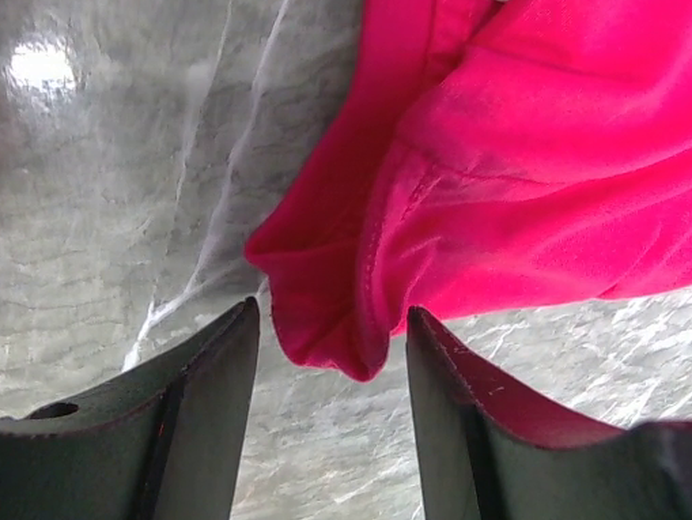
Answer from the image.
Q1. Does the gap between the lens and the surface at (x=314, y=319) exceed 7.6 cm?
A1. yes

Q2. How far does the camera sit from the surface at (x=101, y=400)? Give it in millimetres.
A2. About 81 mm from the camera.

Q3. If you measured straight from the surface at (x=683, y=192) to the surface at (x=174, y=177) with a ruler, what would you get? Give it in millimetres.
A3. That's roughly 151 mm.

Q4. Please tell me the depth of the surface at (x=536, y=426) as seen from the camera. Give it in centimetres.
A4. Estimated at 7.0 cm.

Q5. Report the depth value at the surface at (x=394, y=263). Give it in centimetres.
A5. Roughly 14.9 cm from the viewpoint.

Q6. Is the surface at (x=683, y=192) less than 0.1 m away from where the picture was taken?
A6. no

